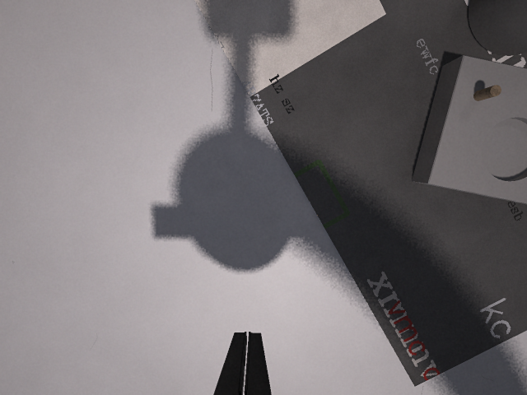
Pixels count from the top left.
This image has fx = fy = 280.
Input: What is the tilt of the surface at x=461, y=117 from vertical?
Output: Approx. 90 deg.
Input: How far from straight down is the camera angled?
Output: Approx. 7 deg.
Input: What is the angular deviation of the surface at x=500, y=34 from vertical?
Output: Approx. 0 deg.
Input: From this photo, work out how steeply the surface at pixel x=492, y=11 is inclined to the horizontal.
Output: Approx. 90 deg.
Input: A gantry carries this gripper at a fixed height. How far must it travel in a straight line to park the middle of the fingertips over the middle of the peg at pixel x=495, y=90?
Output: Approx. 17 cm.
